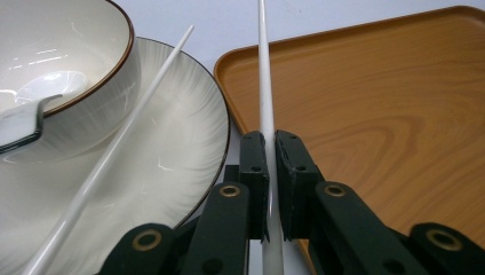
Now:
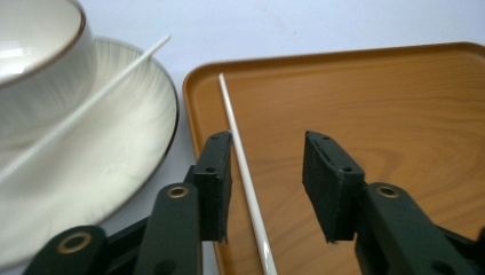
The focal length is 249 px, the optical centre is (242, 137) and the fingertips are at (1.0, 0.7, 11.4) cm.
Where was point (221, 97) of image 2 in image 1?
[251, 82]
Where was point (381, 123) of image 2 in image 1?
[399, 92]
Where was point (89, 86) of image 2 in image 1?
[137, 85]
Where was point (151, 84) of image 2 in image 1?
[186, 75]
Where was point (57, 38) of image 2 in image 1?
[101, 48]
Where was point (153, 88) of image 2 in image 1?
[190, 81]
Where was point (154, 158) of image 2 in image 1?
[212, 149]
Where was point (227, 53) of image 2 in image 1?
[244, 37]
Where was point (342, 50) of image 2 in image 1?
[352, 25]
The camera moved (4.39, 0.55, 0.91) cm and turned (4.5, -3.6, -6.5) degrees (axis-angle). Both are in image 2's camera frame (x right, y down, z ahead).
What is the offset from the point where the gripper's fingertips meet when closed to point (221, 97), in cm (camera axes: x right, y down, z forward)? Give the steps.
Same point in image 1: (251, 82)
Lens distortion: small
Without the rotation = (251, 82) rotated by (-4.5, 3.6, 6.5) degrees = (271, 104)
Disparity in x = 271 - 221 = 50 px
Pixels from centre = 271 - 242 = 29 px
Depth = (focal length · move right - pixels from centre · move ahead) / disparity = (249 · 4.39 - 29 · 0.91) / 50 = (1093.11 - 26.39) / 50 = 1066.72 / 50 = 21.3 cm
Right of the camera = (x - centre x) · depth / focal length = (221 - 242) · 21.3 / 249 = -1.8 cm
Down from the camera = (y - centre y) · depth / focal length = (97 - 137) · 21.3 / 249 = -3.4 cm
From the fingertips = (right, down, depth) - fingertips = (-1.8, -3.4, 21.3) - (1.0, 0.7, 11.4) = (-2.8, -4.1, 9.9) cm
Is that point where the fingertips would close? no
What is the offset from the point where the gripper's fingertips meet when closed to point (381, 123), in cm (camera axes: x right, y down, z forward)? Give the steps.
Same point in image 1: (399, 92)
Lens distortion: small
Without the rotation = (399, 92) rotated by (-4.5, 3.6, 6.5) degrees = (423, 130)
Disparity in x = 423 - 381 = 42 px
Pixels from centre = 423 - 242 = 181 px
Depth = (focal length · move right - pixels from centre · move ahead) / disparity = (249 · 4.39 - 181 · 0.91) / 42 = (1093.11 - 164.71) / 42 = 928.4 / 42 = 22.1 cm
Right of the camera = (x - centre x) · depth / focal length = (381 - 242) · 22.1 / 249 = 12.3 cm
Down from the camera = (y - centre y) · depth / focal length = (123 - 137) · 22.1 / 249 = -1.2 cm
From the fingertips = (right, down, depth) - fingertips = (12.3, -1.2, 22.1) - (1.0, 0.7, 11.4) = (11.3, -1.9, 10.7) cm
Is that point where the fingertips would close? no
